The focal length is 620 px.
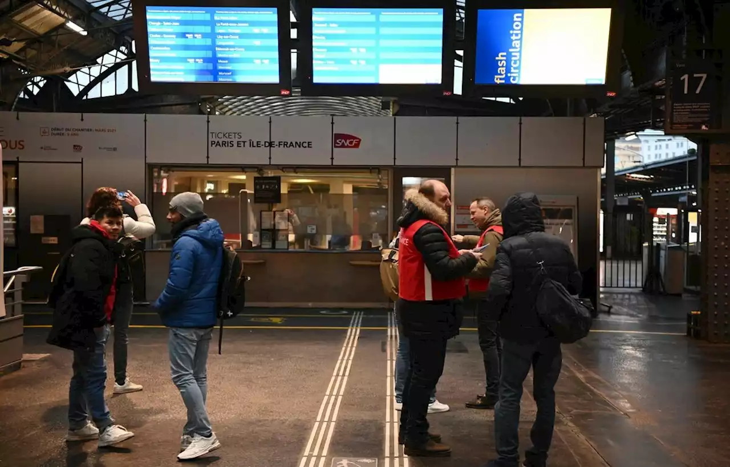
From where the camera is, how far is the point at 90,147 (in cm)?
1095

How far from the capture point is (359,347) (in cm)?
783

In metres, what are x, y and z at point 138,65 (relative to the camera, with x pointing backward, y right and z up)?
(-8.17, -3.00, 2.22)

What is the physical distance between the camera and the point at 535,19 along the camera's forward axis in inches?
314

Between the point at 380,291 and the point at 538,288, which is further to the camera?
the point at 380,291

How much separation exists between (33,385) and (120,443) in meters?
2.13

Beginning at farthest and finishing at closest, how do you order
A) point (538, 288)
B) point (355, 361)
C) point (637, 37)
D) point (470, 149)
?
point (470, 149), point (637, 37), point (355, 361), point (538, 288)

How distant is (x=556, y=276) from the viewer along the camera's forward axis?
368cm

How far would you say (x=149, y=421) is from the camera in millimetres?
4902

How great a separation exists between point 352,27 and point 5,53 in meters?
9.89

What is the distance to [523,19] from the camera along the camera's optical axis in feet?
26.1

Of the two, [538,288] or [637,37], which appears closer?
[538,288]

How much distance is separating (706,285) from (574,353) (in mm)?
2208

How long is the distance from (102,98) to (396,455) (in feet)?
68.8

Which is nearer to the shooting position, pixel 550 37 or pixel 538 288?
pixel 538 288

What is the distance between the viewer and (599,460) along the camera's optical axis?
4.17 metres

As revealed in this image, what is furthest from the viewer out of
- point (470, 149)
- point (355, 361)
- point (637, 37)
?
point (470, 149)

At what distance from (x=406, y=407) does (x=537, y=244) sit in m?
1.50

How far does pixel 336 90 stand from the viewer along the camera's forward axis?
805 centimetres

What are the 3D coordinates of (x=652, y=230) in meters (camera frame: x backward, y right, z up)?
(-14.39, 6.70, 0.08)

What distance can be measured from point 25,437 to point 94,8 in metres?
14.5

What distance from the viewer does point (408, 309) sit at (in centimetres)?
407

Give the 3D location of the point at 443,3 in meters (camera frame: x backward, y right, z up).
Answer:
(-7.86, 1.01, 2.93)
